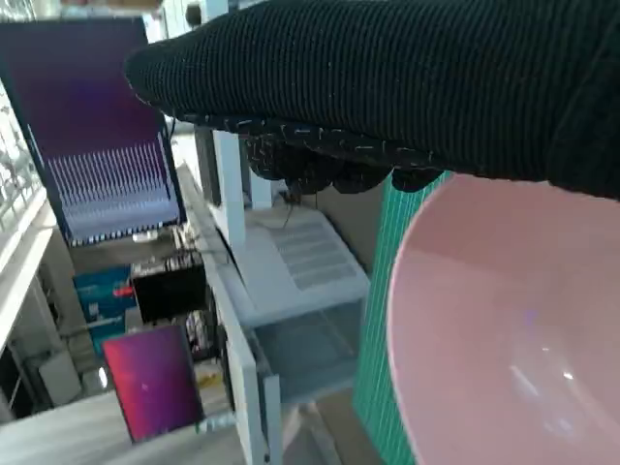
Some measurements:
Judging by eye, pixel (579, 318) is 6.8 in from the camera.
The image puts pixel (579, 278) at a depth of 6.6 in.
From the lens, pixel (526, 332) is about 7.4 in away.
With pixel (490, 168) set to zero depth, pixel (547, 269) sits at 4.4 in.
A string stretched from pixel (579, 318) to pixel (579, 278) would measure 0.7 in.
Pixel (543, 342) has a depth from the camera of 7.3 in.
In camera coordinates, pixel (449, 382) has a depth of 7.7 in.
